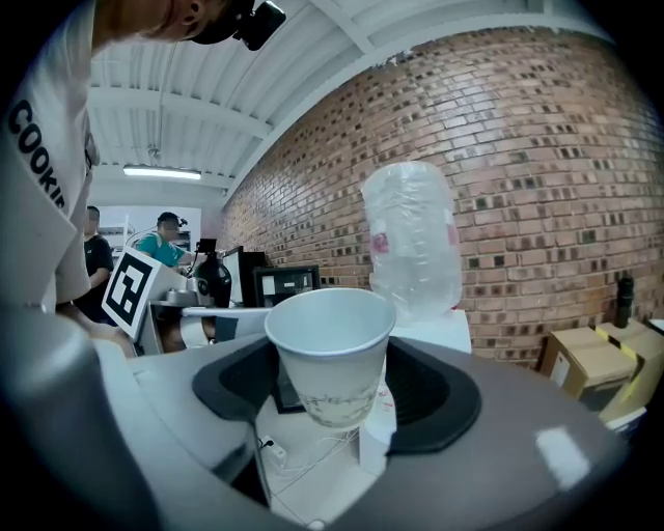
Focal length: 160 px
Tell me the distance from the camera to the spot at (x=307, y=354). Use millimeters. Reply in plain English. Looks like 57 millimetres.
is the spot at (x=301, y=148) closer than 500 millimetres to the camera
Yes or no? No
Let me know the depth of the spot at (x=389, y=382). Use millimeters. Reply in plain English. Close to 76 millimetres.
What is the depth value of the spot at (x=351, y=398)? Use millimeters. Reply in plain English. I'd estimate 67 millimetres.
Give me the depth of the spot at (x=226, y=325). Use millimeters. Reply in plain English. Its depth is about 101 millimetres.
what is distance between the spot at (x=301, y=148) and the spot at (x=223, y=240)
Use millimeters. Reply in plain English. About 2541 millimetres.
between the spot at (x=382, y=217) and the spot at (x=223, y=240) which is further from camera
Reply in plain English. The spot at (x=223, y=240), it's more distant.
